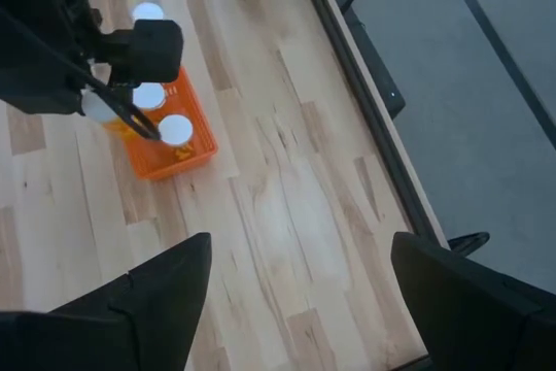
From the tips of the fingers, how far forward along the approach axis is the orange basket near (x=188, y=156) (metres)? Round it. 0.37 m
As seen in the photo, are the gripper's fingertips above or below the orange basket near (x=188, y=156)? below
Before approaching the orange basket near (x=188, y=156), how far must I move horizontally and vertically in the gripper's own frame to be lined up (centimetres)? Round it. 13 cm to the left; 7 cm down
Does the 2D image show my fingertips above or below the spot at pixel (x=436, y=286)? above
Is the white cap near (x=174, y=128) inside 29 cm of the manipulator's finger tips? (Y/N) N
